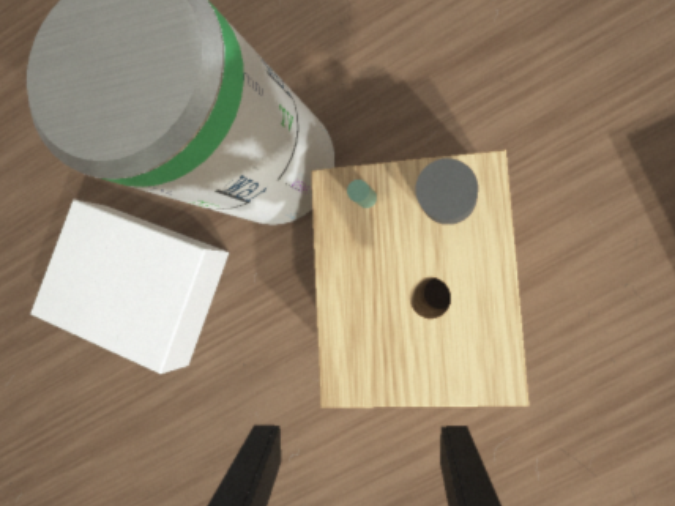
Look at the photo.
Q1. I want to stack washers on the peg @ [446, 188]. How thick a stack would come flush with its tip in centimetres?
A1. Approx. 1.5 cm.

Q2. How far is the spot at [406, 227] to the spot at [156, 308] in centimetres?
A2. Approx. 13.9 cm.

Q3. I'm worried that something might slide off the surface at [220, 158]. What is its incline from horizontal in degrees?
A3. Approx. 90 degrees.

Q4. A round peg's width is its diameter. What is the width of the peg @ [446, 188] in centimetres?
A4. Approx. 2.2 cm.

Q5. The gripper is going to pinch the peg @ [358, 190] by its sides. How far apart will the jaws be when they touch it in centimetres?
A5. Approx. 0.8 cm.

